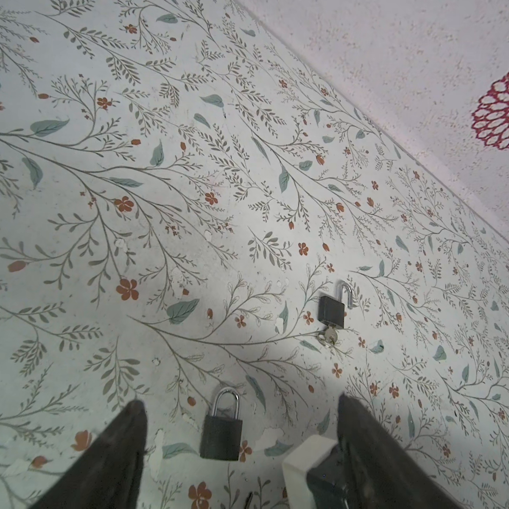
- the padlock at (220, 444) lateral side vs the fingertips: left
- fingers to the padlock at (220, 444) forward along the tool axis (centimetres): 8.0
